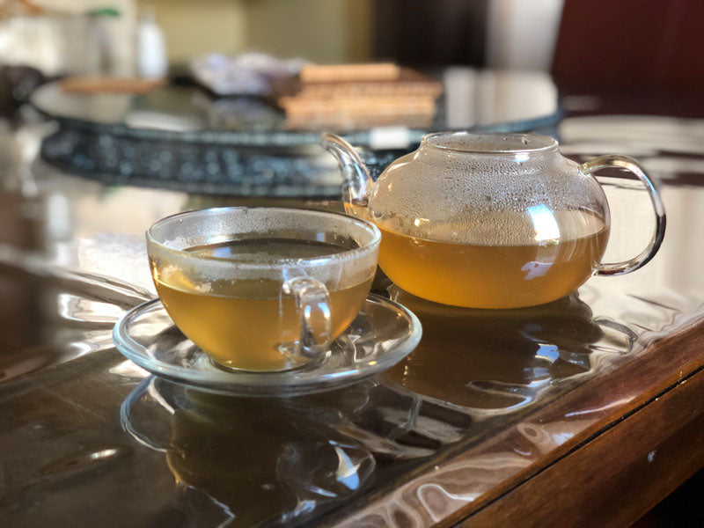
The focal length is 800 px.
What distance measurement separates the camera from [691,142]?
1156mm

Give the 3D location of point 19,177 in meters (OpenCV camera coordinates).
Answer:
(-0.38, -0.10, 0.93)

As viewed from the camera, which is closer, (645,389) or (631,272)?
(645,389)

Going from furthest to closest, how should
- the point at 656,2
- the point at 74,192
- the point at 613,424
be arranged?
the point at 656,2 > the point at 74,192 > the point at 613,424

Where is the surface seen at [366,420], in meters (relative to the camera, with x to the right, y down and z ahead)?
(0.01, 0.06, 0.32)

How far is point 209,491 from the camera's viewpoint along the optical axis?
27cm

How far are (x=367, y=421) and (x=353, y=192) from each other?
207 mm

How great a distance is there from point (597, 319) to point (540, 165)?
0.09 metres

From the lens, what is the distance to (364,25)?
144 inches

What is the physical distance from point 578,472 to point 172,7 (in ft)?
12.0

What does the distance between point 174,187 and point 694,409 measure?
0.62 m

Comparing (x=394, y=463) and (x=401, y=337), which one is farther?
(x=401, y=337)

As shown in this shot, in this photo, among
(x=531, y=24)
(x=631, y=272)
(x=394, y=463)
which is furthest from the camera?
(x=531, y=24)

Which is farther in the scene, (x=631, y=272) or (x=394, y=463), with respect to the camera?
(x=631, y=272)

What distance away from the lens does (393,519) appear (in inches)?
10.3

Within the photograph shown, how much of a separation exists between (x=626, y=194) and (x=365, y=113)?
1.68 feet

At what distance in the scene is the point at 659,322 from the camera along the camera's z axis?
43cm

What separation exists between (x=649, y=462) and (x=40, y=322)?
335 mm

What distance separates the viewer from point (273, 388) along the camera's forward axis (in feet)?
1.03

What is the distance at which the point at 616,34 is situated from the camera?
1.87 metres

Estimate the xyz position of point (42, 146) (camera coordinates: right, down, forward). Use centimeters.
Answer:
(-45, -17, 116)

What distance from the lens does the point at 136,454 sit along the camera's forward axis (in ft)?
0.96

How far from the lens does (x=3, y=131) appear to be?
4.38 ft
